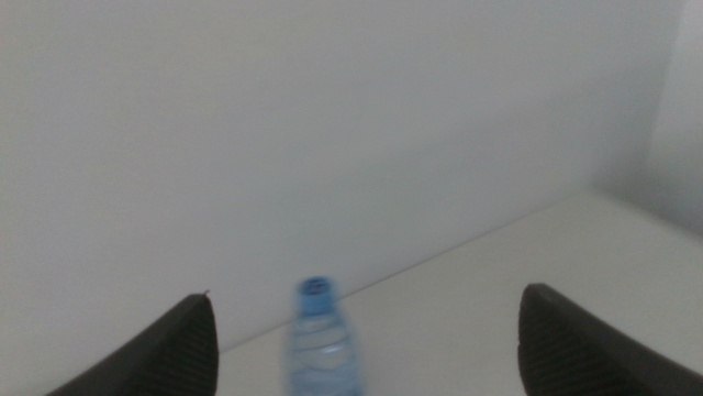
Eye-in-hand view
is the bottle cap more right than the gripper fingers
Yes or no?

no

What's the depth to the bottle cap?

382 millimeters

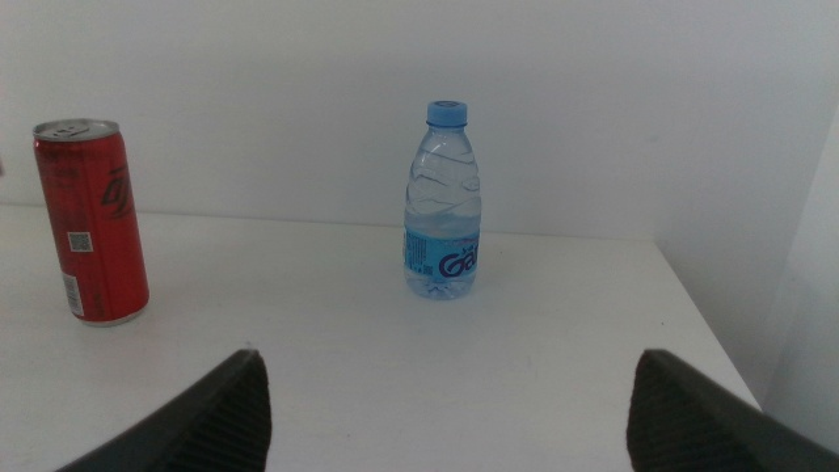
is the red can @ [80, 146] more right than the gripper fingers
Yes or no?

no

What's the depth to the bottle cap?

466 millimeters

